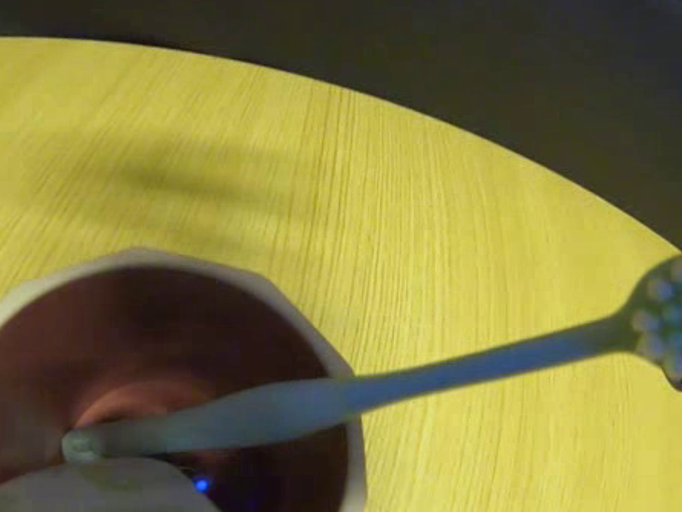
Taking depth into account, the spot at [265, 28] and the spot at [17, 140] are 181 mm apart.
Comparing the spot at [265, 28] and the spot at [566, 439], the smaller distance from the camera belongs to the spot at [566, 439].
The estimated distance from the spot at [526, 442] to the spot at [189, 195] is 221 mm.
As the crow flies, the spot at [3, 224] to the spot at [273, 195] is 141 mm.
Between the spot at [273, 195] and the spot at [3, 224], the one that lies farther from the camera is the spot at [273, 195].
The distance from the camera to the spot at [17, 140] is 242 mm.
The camera depth at the spot at [526, 442] is 222 mm.
